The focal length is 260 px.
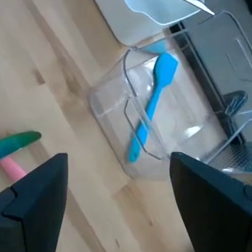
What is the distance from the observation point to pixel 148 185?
390 millimetres

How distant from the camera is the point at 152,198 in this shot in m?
0.388

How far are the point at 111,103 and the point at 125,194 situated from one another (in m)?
0.128

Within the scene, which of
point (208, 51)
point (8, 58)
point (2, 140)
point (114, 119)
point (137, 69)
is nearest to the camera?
point (2, 140)

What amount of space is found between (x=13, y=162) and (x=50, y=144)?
0.162 ft

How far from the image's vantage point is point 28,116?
1.016 ft

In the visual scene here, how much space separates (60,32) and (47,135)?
0.147 metres

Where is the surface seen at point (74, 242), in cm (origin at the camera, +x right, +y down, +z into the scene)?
(-6.1, 13.7, 31.0)

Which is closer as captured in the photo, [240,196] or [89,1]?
[240,196]

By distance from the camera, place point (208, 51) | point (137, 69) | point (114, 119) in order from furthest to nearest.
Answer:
point (208, 51) > point (137, 69) > point (114, 119)

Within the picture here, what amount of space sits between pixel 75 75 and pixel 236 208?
31.8 cm

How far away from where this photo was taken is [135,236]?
359 mm

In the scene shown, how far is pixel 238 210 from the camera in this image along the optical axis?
69 millimetres

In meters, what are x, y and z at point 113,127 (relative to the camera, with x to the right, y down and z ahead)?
(-0.019, 0.001, 0.376)

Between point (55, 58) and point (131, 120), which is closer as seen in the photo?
point (55, 58)

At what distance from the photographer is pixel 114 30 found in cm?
40.6

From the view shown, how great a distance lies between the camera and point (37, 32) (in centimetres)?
33.9

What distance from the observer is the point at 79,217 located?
0.320m

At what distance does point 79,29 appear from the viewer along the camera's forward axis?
0.378 m

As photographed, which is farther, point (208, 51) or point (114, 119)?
point (208, 51)

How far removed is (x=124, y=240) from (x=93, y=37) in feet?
0.944

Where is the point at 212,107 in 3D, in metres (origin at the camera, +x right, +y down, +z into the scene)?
(0.159, -0.034, 0.509)

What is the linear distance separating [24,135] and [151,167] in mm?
192
